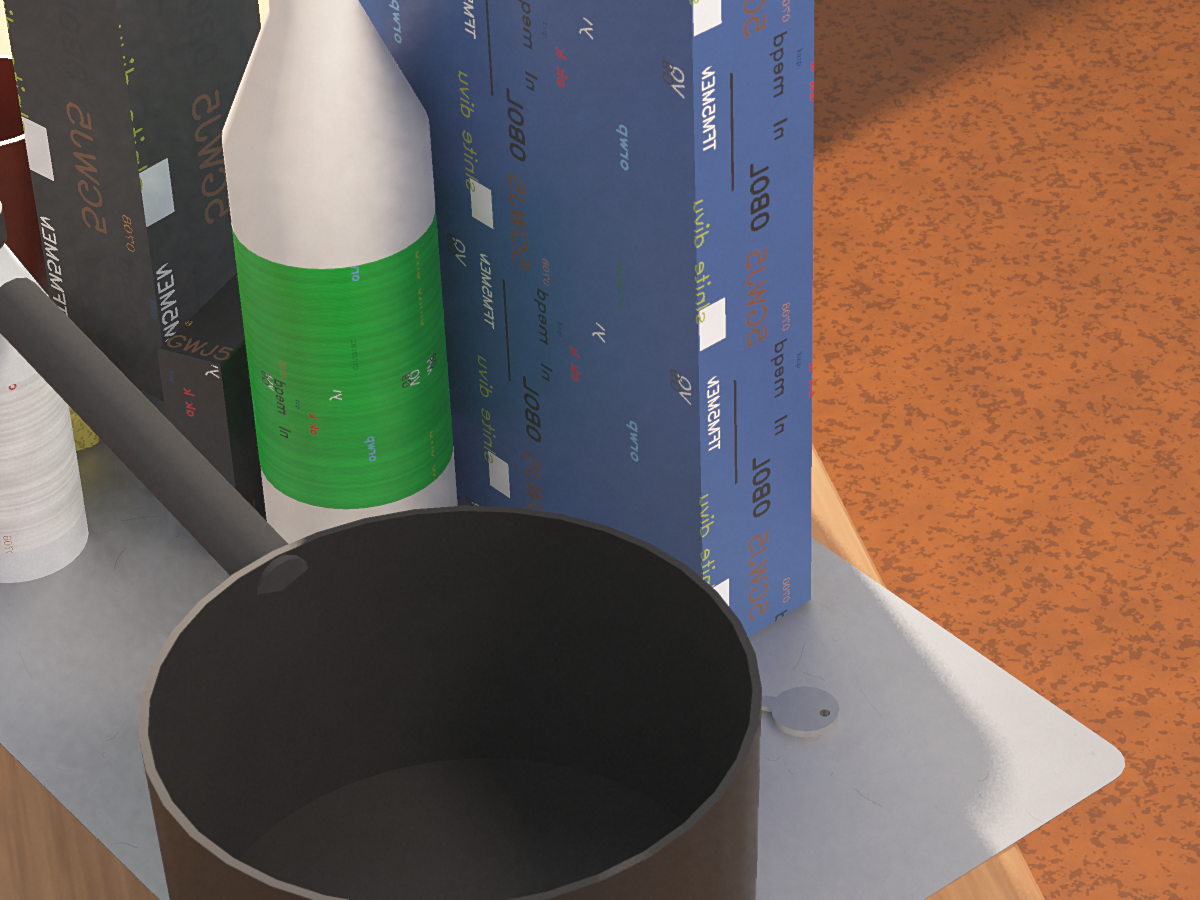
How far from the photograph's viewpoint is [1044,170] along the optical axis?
2999mm

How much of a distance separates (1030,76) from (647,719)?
2064mm

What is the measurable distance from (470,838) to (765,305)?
0.22 metres

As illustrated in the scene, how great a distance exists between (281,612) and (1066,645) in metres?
1.41

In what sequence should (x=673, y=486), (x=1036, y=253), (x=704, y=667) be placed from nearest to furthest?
(x=704, y=667)
(x=673, y=486)
(x=1036, y=253)

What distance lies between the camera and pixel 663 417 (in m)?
1.19

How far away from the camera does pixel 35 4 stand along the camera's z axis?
4.321 ft

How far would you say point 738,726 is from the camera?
3.601ft

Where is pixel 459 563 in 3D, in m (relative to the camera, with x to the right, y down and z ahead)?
(-0.049, 0.040, 1.150)

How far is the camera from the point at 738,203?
113.9 centimetres

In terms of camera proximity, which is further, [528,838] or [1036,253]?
[1036,253]

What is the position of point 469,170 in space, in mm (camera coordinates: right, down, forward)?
(-48, -104, 1224)

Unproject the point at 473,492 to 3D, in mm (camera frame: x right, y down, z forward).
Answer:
(-51, 17, 1324)

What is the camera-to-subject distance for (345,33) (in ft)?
3.84

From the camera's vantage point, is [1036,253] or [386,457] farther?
[1036,253]

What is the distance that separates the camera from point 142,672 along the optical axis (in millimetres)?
1253

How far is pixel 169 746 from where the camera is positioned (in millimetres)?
1089

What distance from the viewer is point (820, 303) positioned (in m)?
2.84

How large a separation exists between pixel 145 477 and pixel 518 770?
17.2 cm

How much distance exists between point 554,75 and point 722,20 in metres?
0.09

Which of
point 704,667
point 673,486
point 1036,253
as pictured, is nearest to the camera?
point 704,667

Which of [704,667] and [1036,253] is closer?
[704,667]

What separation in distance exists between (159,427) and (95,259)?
9.23 inches
